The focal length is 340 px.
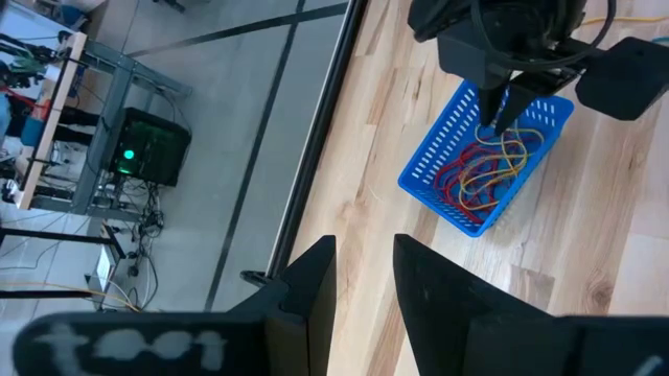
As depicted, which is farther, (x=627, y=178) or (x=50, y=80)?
(x=50, y=80)

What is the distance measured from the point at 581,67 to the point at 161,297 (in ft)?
9.238

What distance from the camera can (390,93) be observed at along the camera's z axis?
504 mm

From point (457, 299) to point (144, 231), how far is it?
127.58 inches

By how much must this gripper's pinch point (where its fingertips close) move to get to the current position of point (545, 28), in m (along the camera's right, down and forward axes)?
(0.117, -0.119, 0.095)

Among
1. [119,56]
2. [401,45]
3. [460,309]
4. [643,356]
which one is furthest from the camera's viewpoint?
[119,56]

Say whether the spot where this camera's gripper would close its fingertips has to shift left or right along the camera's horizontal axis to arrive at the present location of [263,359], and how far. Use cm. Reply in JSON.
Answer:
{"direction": "left", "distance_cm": 1.8}

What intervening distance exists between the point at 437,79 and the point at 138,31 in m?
4.783

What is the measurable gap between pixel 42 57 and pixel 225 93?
125.7cm

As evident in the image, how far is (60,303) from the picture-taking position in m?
3.243

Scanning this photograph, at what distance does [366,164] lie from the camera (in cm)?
50.2

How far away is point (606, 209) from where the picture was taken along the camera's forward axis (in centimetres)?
31.5

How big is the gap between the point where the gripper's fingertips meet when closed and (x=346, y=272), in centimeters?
38.3

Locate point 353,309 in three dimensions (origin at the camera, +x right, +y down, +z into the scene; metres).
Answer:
(0.023, 0.161, 0.460)

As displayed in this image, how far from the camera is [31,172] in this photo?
2213 millimetres

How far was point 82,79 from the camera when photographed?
2.581 meters

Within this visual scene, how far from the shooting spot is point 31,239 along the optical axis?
2.752m

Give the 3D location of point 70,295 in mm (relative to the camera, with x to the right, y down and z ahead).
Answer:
(-2218, 865, 2788)

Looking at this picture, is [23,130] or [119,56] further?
[119,56]

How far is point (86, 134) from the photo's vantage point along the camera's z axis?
258.1 cm

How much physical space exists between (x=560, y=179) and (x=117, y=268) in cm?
339.8

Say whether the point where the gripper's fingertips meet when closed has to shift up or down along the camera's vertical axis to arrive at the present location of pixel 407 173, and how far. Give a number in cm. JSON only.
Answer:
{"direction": "up", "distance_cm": 3.9}

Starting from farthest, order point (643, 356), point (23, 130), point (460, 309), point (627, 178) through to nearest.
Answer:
point (23, 130) > point (627, 178) > point (460, 309) > point (643, 356)

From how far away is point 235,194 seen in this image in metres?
2.160

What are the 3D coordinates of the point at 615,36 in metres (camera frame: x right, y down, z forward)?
(0.284, -0.159, 0.342)

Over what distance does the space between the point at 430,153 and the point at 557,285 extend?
187 mm

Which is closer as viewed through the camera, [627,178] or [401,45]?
[627,178]
